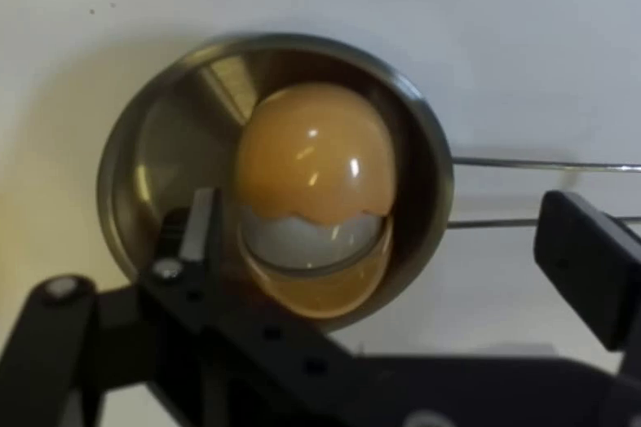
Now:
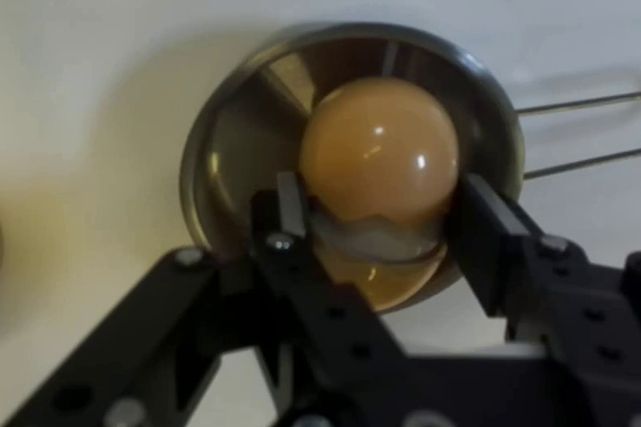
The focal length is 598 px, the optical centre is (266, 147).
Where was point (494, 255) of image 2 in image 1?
on the gripper
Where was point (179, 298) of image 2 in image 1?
on the gripper
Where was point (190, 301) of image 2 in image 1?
on the gripper
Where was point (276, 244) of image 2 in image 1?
on the gripper
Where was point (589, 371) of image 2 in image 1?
on the gripper
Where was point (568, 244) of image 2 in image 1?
on the gripper
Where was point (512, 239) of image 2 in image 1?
on the gripper
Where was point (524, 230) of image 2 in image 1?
on the gripper
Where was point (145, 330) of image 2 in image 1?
on the gripper
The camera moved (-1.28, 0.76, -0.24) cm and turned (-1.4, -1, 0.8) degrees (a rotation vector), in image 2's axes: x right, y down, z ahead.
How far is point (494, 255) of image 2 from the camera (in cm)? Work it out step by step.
Same point in image 1: it moves with the camera, so can't triangulate
Depth ≈ 13.8 cm
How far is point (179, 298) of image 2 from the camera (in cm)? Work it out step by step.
Same point in image 1: it moves with the camera, so can't triangulate
Depth ≈ 10.7 cm
